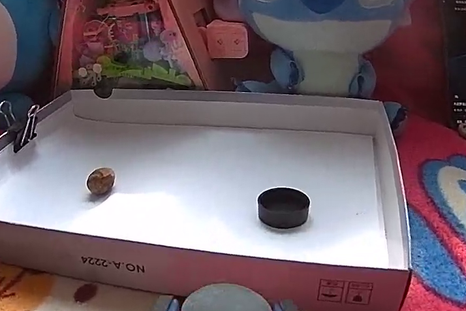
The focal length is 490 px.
### If the box drawn around the brown nut-like ball is expanded until it covers the black round cap seen at [284, 206] too, which vertical edge of the box stays where it was, the left or right one?
Left.

### Of the two sideways gaps around the brown nut-like ball, is the gap to the left border the smaller one?
Yes.

